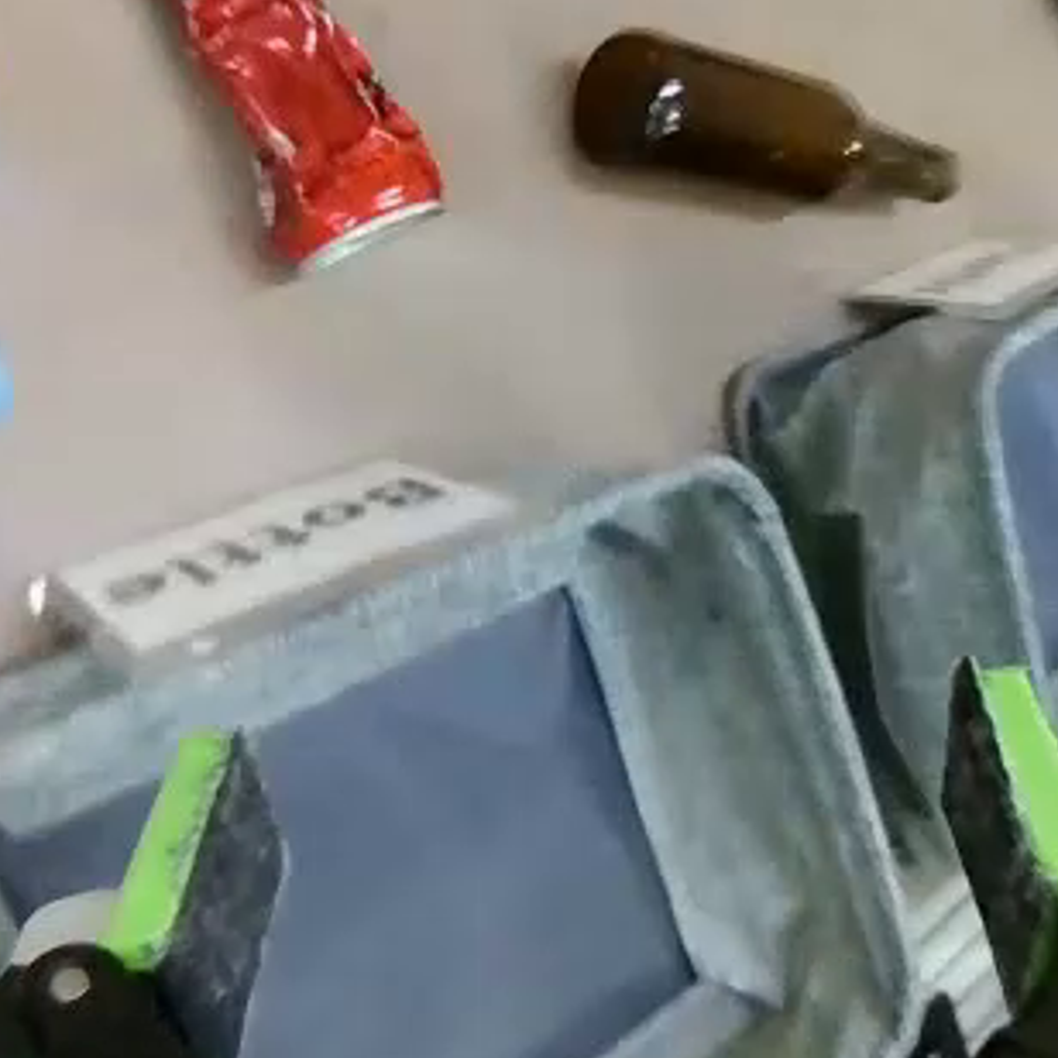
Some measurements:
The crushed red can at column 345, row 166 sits 357mm from the camera.
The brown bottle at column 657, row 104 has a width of 45mm.
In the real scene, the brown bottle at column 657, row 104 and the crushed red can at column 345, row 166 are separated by 126mm, point to point.
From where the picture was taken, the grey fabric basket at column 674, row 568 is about 417mm away.
